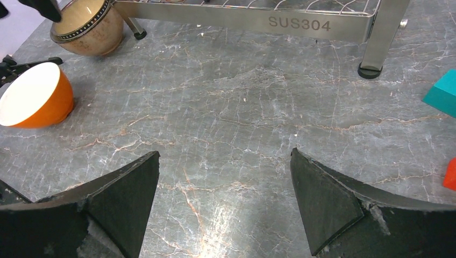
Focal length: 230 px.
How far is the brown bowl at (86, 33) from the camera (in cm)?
39.5
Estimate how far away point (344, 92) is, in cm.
25.7
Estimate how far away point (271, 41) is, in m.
0.324
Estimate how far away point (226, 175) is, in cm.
25.4
